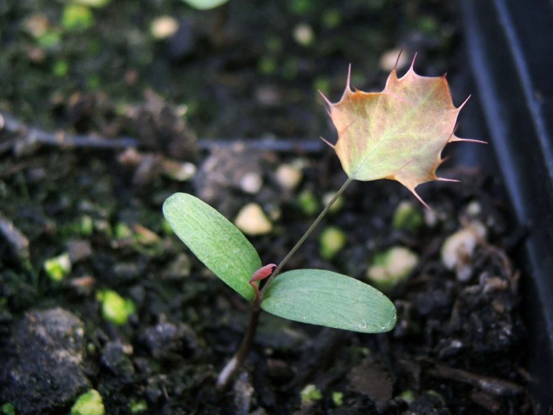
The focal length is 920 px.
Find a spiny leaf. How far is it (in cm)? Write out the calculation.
Position in the image: (395, 129)
Opposite edges: (331, 146), (465, 104)
Size in the image = sqrt((465 - 331)**2 + (146 - 104)**2) = 140 px
True size ~ 1.8 cm
Depth = focal length * true size / size in the image = 920 * 1.8 / 140 = 11.8 cm
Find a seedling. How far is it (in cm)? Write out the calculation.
Position in the image: (362, 154)
Opposite edges: (218, 387), (446, 81)
Size in the image = sqrt((446 - 218)**2 + (387 - 81)**2) = 382 px
True size ~ 4.9 cm
Depth = focal length * true size / size in the image = 920 * 4.9 / 382 = 11.8 cm
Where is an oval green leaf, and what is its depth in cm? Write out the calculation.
Position in the image: (330, 302)
Opposite edges: (269, 289), (396, 314)
Size in the image = sqrt((396 - 269)**2 + (314 - 289)**2) = 129 px
True size ~ 1.7 cm
Depth = focal length * true size / size in the image = 920 * 1.7 / 129 = 12.1 cm
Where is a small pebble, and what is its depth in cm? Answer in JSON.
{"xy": [253, 220], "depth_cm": 16.1}
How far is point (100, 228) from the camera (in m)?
0.155
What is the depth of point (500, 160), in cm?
15.6
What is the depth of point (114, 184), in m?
0.167
